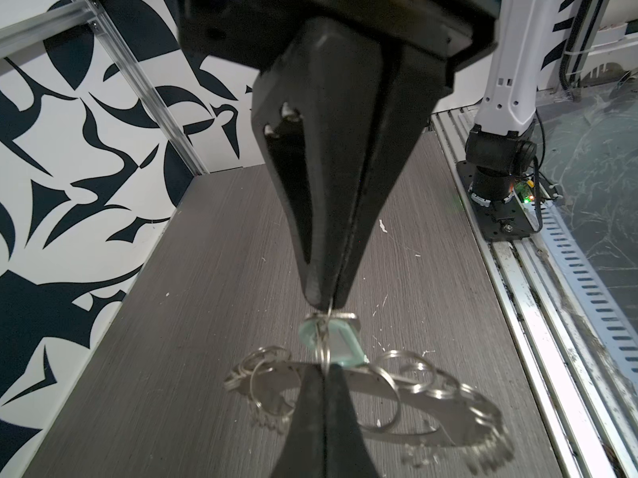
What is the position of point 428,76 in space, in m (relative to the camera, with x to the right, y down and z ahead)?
(0.031, -0.043, 0.074)

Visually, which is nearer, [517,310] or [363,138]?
[363,138]

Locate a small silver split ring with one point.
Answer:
(323, 345)

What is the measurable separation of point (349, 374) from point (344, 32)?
0.330ft

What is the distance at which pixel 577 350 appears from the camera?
325mm

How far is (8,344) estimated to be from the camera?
1.442ft

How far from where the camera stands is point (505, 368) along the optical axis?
335mm

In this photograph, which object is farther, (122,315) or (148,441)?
(122,315)

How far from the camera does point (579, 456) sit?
277 millimetres

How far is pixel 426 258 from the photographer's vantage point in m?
0.453

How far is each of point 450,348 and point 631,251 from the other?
0.949 ft

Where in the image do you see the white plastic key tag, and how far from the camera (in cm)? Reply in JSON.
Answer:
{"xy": [347, 355], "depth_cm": 9.9}

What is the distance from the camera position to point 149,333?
1.686 feet

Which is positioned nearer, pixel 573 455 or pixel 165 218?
pixel 573 455

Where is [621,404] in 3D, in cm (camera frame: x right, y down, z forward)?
(32.2, 16.5, 28.7)

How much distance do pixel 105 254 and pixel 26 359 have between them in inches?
8.15

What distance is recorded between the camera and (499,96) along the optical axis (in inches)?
13.73

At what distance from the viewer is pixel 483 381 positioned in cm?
33.3
